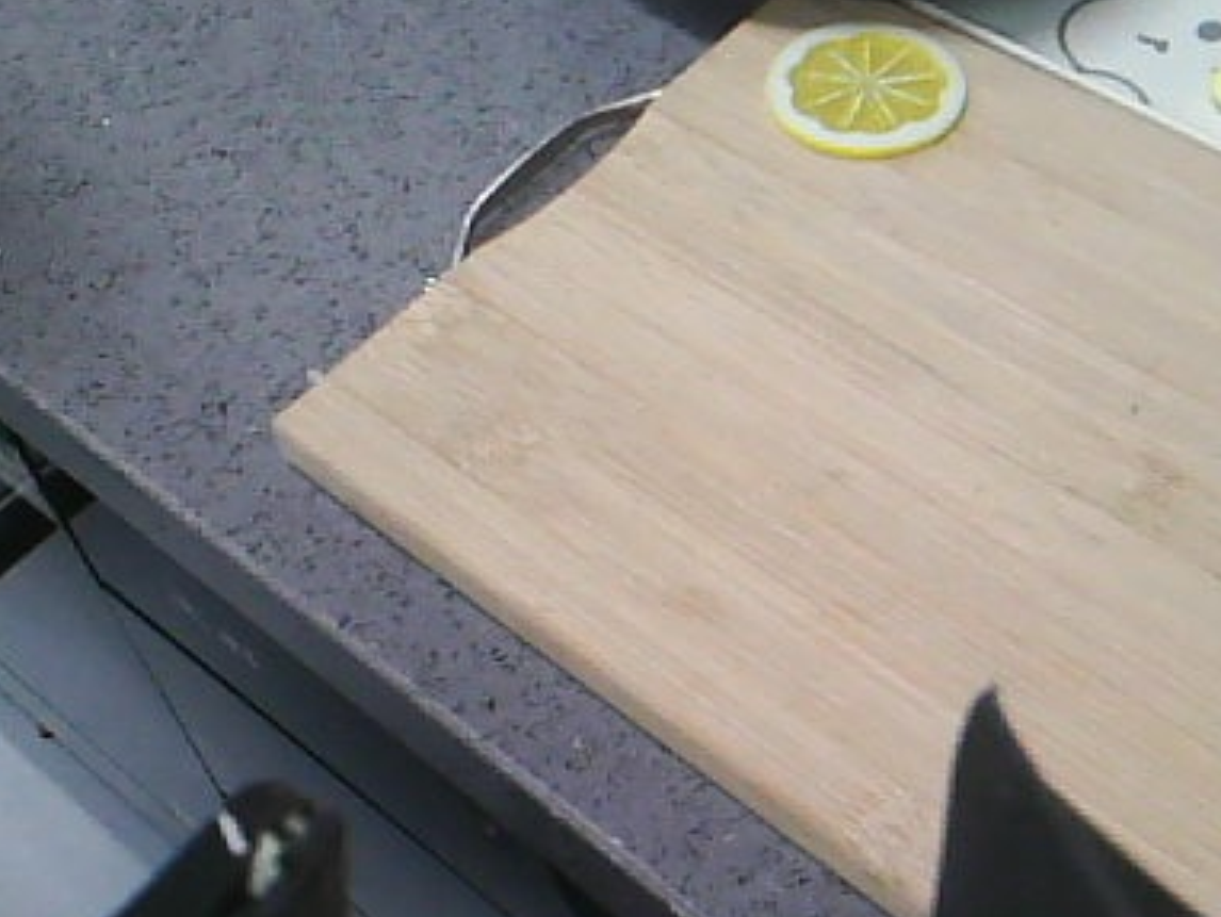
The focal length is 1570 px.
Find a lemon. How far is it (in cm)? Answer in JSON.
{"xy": [861, 91], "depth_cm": 46.7}
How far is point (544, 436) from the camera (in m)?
0.400
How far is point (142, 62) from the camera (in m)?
0.516
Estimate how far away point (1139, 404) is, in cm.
39.9
